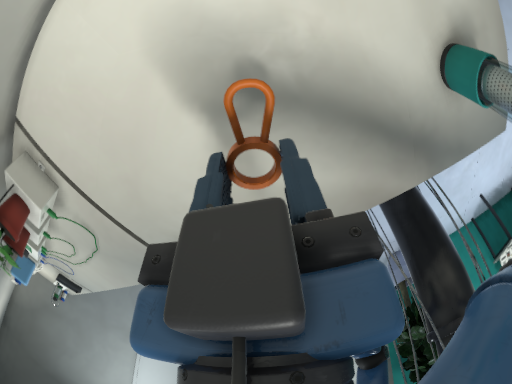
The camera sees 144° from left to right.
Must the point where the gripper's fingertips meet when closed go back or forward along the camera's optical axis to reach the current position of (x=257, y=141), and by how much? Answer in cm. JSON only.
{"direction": "back", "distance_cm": 1.9}

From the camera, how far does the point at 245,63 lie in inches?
7.72

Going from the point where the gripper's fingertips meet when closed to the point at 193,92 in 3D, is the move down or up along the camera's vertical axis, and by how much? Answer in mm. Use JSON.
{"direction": "up", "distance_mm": 96}

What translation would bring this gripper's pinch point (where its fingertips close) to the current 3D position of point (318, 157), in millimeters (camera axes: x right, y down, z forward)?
(90, -24, 121)

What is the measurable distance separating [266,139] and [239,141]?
0.061ft

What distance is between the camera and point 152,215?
36.7 centimetres

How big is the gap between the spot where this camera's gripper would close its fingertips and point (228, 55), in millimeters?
134

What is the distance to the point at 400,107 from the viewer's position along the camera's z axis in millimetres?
215

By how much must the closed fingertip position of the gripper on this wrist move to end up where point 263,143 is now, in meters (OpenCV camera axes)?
(0.007, -0.009, -0.019)

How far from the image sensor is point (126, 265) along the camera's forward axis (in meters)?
0.543

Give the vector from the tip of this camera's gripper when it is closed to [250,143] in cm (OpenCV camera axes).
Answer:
(-0.2, -0.9, -2.0)

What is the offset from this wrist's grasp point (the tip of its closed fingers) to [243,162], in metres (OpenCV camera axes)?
(-0.016, -0.017, 0.129)

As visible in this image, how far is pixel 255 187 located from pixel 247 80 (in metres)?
0.083

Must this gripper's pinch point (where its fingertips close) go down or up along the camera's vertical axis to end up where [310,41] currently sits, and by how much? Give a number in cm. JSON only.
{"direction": "up", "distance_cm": 14.1}

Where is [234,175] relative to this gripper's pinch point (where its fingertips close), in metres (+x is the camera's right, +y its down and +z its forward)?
(-0.015, 0.012, -0.002)

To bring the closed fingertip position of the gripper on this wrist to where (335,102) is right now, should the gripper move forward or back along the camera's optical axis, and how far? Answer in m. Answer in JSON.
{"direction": "forward", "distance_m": 0.066}

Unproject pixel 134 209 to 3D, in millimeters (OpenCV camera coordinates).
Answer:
(-244, 35, 358)

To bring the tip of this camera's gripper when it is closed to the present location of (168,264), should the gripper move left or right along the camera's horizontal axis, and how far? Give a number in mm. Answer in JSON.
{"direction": "left", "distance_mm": 33}

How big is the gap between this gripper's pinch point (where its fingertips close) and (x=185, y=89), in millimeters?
142

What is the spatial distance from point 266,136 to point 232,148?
0.087 feet
